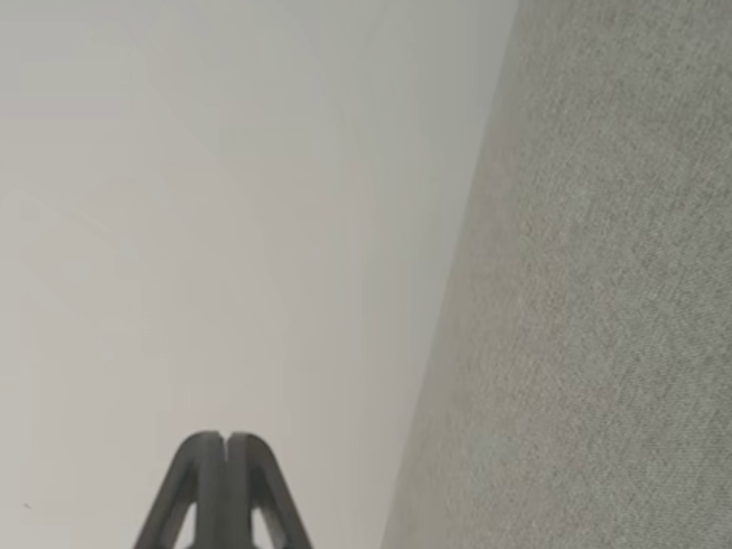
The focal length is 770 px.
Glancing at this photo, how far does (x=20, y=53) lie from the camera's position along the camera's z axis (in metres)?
0.463

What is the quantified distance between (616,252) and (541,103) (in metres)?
0.081

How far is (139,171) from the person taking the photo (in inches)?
20.04

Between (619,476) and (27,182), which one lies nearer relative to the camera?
(619,476)

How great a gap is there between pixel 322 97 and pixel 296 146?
0.120ft

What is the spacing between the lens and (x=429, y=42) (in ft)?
1.710

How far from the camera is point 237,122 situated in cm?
51.1

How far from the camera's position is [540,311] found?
0.286 metres

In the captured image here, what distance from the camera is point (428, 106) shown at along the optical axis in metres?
0.537

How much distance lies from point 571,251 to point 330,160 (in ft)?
0.966

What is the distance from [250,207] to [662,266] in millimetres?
358

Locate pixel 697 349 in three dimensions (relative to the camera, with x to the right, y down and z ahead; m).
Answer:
(0.078, 0.018, 0.201)

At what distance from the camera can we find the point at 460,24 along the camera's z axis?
0.521m

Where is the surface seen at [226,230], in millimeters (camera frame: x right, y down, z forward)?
(-99, -30, 539)

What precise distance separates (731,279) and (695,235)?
17mm

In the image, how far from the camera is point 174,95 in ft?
1.626

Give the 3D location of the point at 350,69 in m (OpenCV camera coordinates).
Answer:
(-0.012, -0.133, 0.516)

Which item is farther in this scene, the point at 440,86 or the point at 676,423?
the point at 440,86

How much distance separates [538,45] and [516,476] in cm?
16.0

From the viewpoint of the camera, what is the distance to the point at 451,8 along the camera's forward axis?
516 mm

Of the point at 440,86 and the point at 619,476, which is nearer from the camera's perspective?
the point at 619,476
